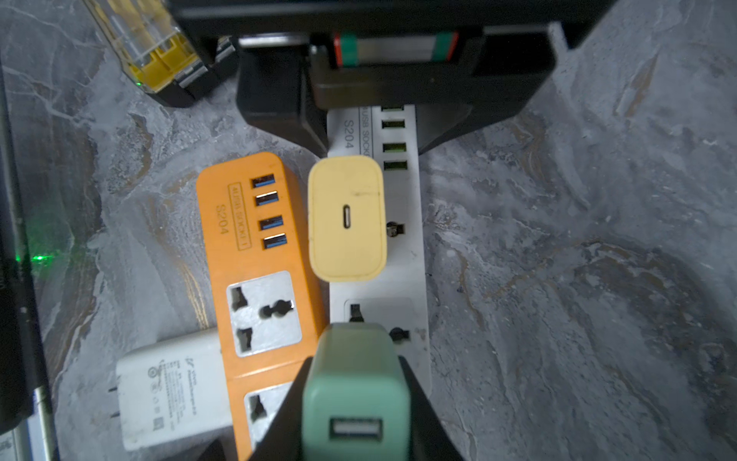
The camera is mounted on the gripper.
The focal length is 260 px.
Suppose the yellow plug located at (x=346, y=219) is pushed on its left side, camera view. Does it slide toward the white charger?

No

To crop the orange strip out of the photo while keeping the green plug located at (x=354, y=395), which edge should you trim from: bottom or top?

Top

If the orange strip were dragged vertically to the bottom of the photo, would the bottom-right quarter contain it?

No

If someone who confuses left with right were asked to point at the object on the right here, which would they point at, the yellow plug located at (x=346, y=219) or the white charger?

The white charger

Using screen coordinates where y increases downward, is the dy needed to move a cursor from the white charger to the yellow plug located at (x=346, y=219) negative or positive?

Negative

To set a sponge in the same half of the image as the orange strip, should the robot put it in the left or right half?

Left

